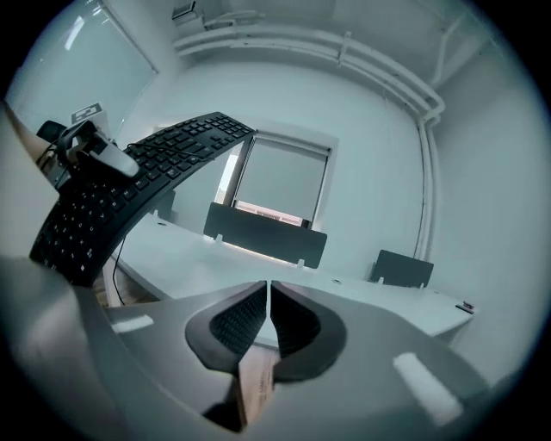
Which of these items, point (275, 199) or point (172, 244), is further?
point (275, 199)

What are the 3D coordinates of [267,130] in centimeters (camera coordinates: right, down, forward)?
(-6.0, -78.9, 103.9)

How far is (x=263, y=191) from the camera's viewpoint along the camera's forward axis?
3.544ft

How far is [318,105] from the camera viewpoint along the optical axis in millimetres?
908

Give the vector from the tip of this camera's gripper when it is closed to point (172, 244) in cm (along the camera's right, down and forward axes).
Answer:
(-47.6, 7.2, 41.5)

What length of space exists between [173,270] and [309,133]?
122.0 cm

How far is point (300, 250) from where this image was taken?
0.783m

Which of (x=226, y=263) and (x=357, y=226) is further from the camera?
(x=357, y=226)

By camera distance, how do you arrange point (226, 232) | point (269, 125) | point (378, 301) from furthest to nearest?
point (269, 125) > point (226, 232) > point (378, 301)

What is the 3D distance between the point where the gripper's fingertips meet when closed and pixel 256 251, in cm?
71.6

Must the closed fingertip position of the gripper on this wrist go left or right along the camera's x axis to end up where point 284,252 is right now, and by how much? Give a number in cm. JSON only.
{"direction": "right", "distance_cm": 7.2}

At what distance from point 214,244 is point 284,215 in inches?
23.91

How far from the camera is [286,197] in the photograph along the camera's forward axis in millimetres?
1076

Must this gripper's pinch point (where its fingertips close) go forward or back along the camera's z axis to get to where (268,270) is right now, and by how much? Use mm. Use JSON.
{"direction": "forward", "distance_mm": 500}

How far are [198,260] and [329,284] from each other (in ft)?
2.052

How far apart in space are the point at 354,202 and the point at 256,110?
1.098 metres

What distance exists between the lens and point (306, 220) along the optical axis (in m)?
1.130

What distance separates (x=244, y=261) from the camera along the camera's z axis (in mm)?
635

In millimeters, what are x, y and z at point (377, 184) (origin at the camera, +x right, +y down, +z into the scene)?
(837, -269, 870)

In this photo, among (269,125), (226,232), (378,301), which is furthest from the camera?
(269,125)

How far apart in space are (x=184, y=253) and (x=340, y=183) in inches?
40.68

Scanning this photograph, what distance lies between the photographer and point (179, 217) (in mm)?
1024

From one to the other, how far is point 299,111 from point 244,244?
3.751ft

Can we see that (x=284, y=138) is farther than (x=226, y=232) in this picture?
Yes

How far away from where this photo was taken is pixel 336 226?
86.1 centimetres

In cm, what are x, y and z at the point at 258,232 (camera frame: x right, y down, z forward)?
(-9.5, 8.7, 79.7)

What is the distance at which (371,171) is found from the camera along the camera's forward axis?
0.873m
